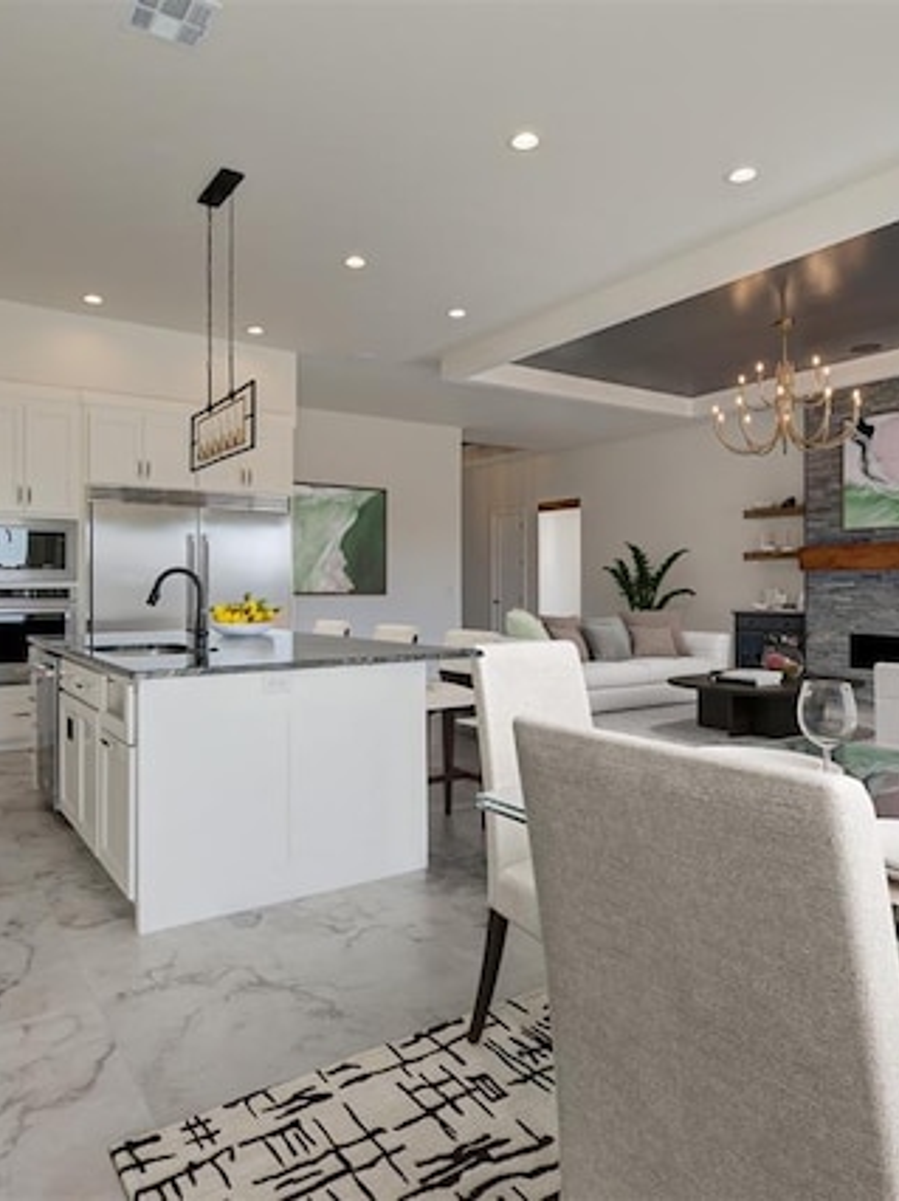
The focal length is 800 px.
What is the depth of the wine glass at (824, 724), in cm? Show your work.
Edge pixels: (827, 678), (827, 770)
True span ≈ 16.2 cm
Apparent span = 770 − 678 = 92 px
Distance from the camera = focal length × true span ÷ apparent span = 800 × 16.2 ÷ 92 = 140.9 cm
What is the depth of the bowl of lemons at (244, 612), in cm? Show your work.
Edge pixels: (209, 615), (280, 612)
True span ≈ 34.6 cm
Apparent span = √((280 − 209)² + (615 − 612)²) = 71 px
Distance from the camera = focal length × true span ÷ apparent span = 800 × 34.6 ÷ 71 = 389.9 cm
